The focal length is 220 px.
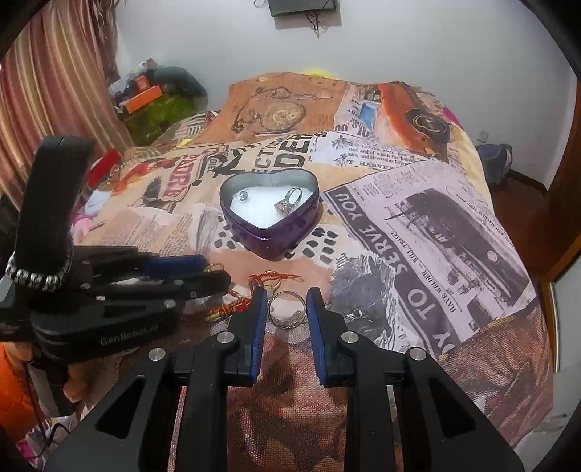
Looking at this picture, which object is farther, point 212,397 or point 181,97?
point 181,97

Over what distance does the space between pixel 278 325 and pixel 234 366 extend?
88 millimetres

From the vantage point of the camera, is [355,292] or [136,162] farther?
[136,162]

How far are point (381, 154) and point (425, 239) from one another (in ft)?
0.51

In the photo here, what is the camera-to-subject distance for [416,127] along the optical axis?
1.603ft

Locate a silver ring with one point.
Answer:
(286, 309)

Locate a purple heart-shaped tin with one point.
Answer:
(251,232)

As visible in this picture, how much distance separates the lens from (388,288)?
0.15m

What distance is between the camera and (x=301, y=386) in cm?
11.5

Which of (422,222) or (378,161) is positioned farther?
(378,161)

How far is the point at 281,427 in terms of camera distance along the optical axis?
9.2 cm

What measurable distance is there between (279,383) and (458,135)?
0.70m

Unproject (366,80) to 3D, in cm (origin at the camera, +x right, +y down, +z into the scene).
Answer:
(51.7, -98.7, 105.6)

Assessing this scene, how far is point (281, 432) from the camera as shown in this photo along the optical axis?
8.9 centimetres

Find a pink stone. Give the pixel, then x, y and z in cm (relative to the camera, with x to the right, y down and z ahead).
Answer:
(289,202), at (0.6, -3.6, 20.8)

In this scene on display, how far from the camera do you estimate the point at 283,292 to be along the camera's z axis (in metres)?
0.17

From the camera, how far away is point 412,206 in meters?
0.22

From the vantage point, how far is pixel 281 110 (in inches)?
22.21

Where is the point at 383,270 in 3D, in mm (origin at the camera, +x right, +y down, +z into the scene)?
(80, 24, 166)

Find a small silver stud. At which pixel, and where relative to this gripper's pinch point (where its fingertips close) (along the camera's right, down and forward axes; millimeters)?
(242, 195), offset (-42, -82, 93)

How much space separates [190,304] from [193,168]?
26.3 cm
